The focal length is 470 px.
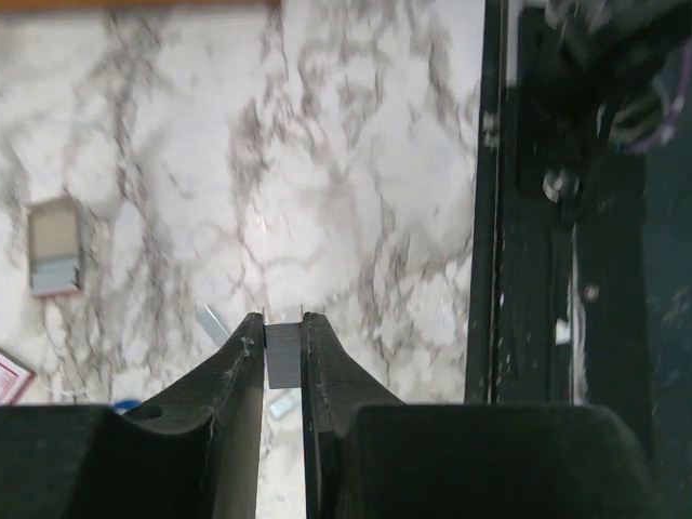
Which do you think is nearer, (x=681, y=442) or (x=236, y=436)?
(x=236, y=436)

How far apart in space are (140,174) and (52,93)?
0.386 feet

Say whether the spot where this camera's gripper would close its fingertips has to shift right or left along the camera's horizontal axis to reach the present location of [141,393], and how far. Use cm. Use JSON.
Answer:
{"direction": "left", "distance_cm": 14.0}

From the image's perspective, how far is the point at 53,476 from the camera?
2.9 cm

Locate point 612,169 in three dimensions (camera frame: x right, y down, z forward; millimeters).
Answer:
(237, -81, 436)

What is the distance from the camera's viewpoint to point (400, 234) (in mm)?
405

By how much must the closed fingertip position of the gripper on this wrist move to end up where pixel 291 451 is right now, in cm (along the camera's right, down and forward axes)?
(-2.3, 12.5, 20.4)

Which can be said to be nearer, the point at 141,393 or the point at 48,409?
the point at 48,409

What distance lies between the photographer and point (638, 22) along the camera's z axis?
31.3 centimetres

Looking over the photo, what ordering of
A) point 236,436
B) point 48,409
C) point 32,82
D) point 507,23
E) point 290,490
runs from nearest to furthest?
1. point 48,409
2. point 236,436
3. point 290,490
4. point 32,82
5. point 507,23

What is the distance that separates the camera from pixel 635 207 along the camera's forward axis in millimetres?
429

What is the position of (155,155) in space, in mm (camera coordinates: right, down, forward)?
(-168, -92, 400)

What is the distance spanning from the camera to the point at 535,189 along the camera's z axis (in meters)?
0.426

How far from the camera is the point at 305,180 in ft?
1.341

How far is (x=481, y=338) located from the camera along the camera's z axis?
1.275ft

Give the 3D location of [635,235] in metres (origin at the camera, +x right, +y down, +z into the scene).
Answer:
(0.249, -0.021, 0.422)

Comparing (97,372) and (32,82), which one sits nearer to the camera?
(97,372)

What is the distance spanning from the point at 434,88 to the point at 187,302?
0.972 feet

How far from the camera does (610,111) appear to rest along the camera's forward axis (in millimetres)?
398

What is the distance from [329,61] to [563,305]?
30.1 cm

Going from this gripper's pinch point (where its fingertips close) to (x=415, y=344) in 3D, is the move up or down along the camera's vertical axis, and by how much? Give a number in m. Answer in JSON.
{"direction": "down", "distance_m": 0.048}

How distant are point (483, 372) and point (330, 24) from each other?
1.143ft

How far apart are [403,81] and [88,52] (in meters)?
0.297

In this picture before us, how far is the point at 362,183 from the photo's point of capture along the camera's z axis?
16.28 inches

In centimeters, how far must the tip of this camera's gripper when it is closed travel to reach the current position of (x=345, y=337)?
23.4

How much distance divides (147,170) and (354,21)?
244mm

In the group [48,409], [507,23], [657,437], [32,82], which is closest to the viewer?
[48,409]
